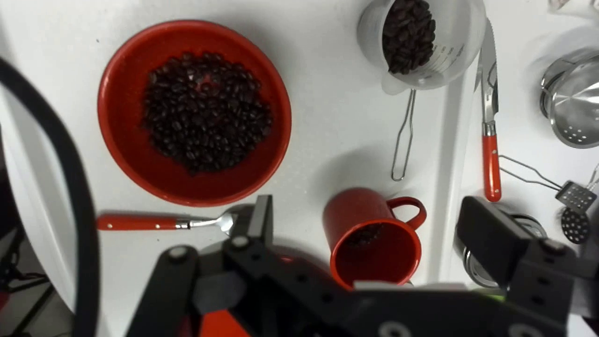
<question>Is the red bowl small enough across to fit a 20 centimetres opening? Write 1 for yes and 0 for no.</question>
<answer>1</answer>
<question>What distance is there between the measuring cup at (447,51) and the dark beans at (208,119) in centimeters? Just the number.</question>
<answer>25.1</answer>
